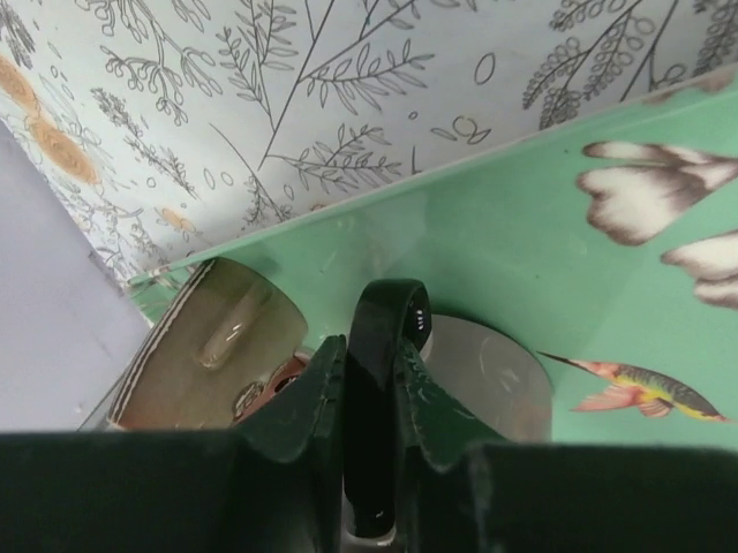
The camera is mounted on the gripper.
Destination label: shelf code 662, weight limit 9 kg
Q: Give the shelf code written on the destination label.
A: Shelf code 662
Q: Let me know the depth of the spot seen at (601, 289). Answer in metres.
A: 0.136 metres
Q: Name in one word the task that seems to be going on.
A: Grasping
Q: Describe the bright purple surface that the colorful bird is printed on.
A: The surface with the bird printed on it is green, not purple.
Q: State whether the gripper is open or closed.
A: The gripper looks closed, with its fingers drawn in around a glossy dark piece.
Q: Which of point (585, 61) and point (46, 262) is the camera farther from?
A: point (46, 262)
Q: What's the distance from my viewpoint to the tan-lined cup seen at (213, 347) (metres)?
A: 0.215 metres
